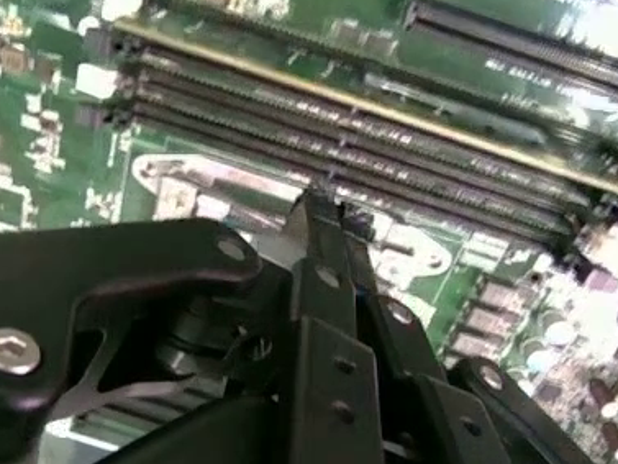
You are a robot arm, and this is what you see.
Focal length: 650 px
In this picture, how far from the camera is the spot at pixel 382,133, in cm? The spot at pixel 382,133 sits about 18.8 centimetres away.
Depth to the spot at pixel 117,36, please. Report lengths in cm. About 16.5 centimetres.
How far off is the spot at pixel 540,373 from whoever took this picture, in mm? The depth is 225 millimetres.
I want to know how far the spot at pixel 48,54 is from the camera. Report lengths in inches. 7.3 inches, roughly.
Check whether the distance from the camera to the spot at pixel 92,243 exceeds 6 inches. No
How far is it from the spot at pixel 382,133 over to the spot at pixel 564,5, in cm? About 5.5 centimetres, straight-line.
